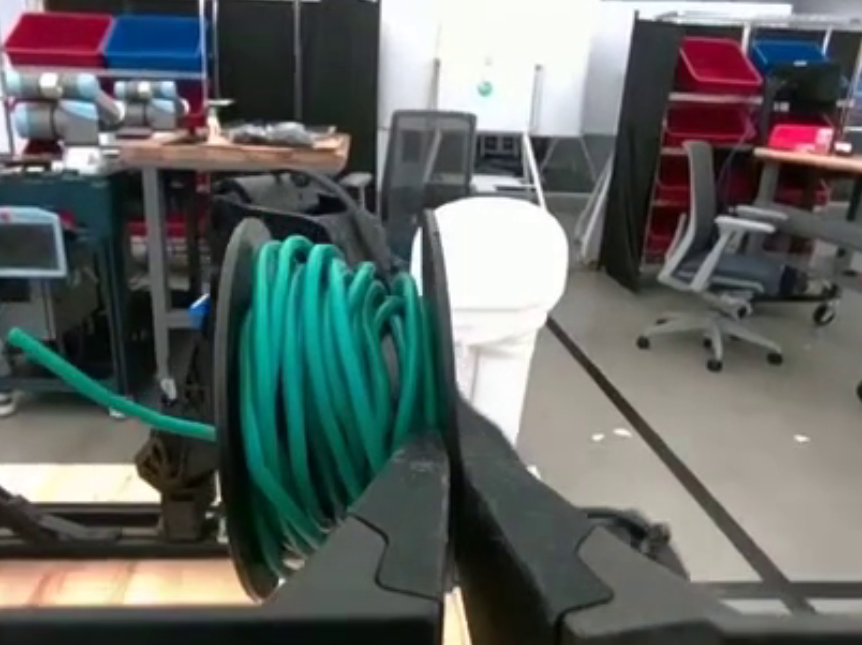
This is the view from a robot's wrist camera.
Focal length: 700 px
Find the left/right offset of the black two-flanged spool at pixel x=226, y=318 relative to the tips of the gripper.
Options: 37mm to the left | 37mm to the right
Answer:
37mm to the left
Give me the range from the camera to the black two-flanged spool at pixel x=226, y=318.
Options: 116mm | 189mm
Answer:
116mm
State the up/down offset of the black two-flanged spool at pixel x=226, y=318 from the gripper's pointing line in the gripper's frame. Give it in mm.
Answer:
19mm up
